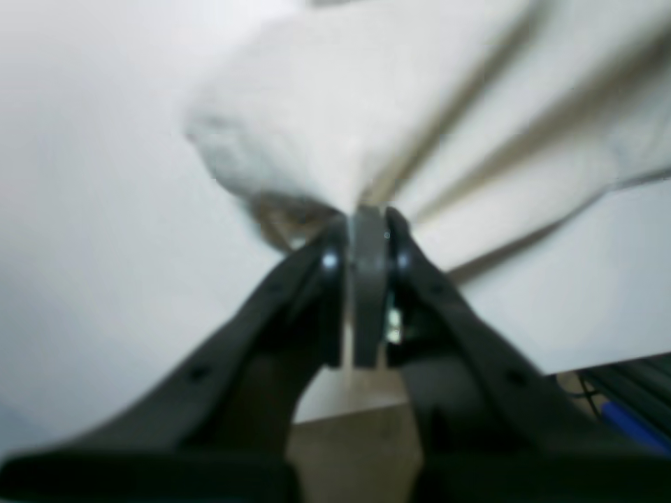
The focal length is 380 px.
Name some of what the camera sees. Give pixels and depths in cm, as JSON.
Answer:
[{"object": "t-shirt", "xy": [532, 91], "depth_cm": 14.5}]

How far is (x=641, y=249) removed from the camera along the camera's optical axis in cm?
17.6

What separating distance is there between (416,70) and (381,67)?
1.3 cm

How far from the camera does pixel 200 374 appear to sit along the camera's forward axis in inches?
2.54

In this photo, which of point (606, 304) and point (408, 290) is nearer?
point (408, 290)

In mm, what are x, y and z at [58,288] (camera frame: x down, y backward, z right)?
(17, -179, -125)

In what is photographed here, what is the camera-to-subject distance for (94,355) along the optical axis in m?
0.187

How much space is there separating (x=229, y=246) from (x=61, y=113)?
0.278ft

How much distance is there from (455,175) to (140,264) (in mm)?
143

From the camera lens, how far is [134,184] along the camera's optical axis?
6.59 inches

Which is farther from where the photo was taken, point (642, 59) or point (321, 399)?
point (321, 399)

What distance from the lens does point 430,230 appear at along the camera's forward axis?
158mm

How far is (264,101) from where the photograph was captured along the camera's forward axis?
0.485ft

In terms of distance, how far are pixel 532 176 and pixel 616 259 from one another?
69 millimetres

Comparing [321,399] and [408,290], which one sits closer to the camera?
[408,290]

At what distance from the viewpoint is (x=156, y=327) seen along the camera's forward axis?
0.603 feet

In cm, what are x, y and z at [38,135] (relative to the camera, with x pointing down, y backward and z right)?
(-4.8, -16.3, -12.2)

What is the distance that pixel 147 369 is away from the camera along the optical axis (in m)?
0.189
